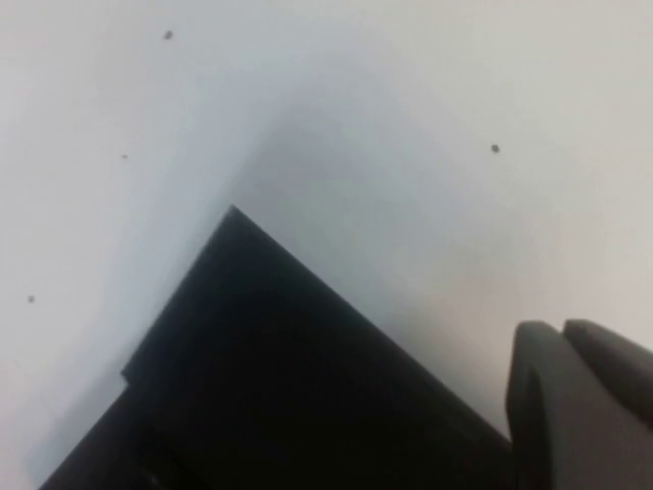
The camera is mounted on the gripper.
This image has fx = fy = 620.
Need depth of the spot at (417, 213) from the camera. Answer: ~24.9 centimetres
Need to know the nearer one: the spot at (245, 100) or the spot at (544, 407). Answer: the spot at (544, 407)
Looking at this photo, what's the depth of the spot at (120, 206)? Answer: ~28.0 centimetres
What is the direct line distance between the spot at (273, 132) and the spot at (221, 212)? Answer: ~4.2 centimetres
How far does the spot at (221, 212) lie from the point of view of this shot? Answer: ~26.8 centimetres
how far away is the spot at (273, 132) from the camera in this shot Answer: ~27.2 centimetres
Camera distance of the spot at (592, 93)? Answer: ~24.6 centimetres
